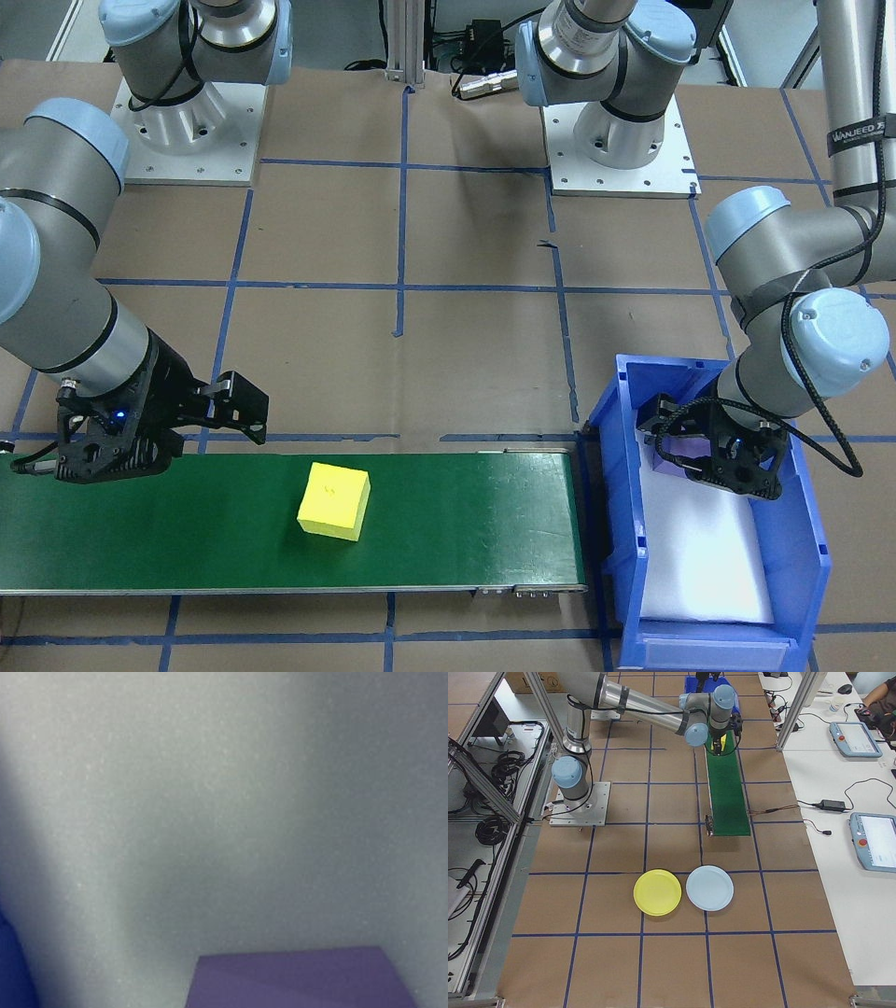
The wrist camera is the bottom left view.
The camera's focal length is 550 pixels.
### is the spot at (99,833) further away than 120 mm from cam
yes

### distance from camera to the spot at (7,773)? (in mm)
182 mm

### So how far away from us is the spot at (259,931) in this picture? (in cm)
18.0 cm

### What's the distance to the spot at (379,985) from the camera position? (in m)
0.152 m

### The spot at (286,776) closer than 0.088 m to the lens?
no

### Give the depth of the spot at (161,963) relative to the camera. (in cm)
18.4 cm

